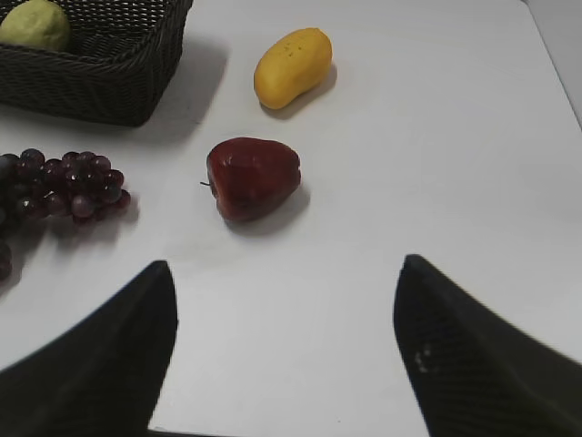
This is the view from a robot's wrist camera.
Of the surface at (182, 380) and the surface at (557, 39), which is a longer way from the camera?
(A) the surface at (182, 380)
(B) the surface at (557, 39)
B
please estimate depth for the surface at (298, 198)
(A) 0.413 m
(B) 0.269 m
A
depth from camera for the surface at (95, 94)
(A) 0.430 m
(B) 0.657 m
A
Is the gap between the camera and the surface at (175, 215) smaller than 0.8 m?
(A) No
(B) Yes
B
